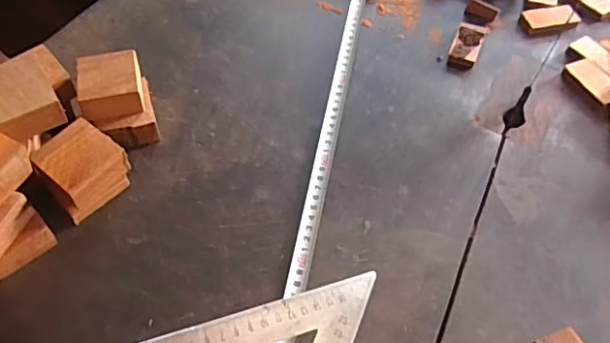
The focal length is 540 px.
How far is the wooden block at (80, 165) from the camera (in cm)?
45.3
